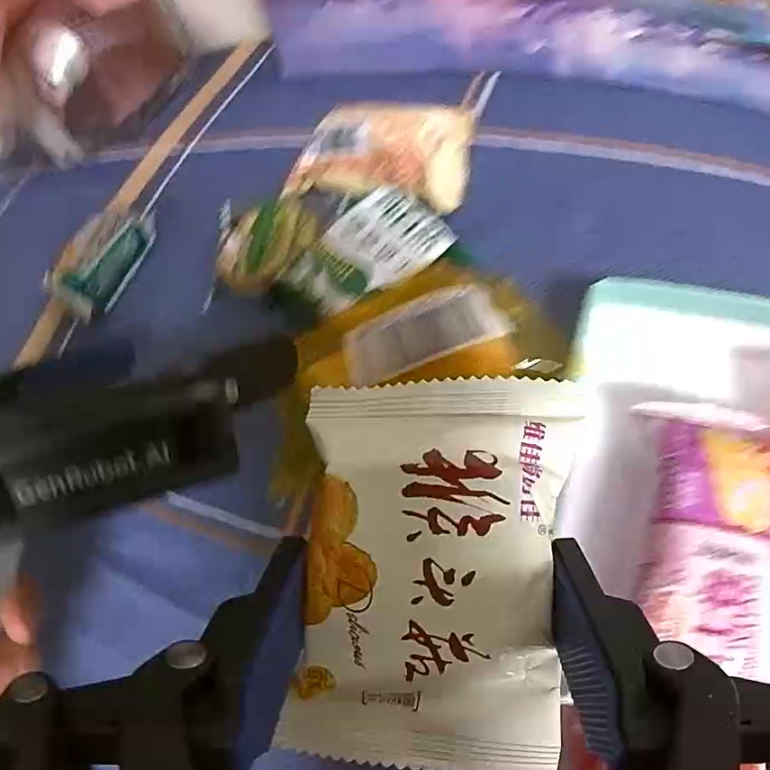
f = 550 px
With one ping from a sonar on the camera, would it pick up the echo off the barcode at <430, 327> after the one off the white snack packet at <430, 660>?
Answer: yes
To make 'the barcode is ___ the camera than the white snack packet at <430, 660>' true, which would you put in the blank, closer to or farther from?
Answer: farther from
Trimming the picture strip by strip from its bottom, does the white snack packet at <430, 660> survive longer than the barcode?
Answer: no
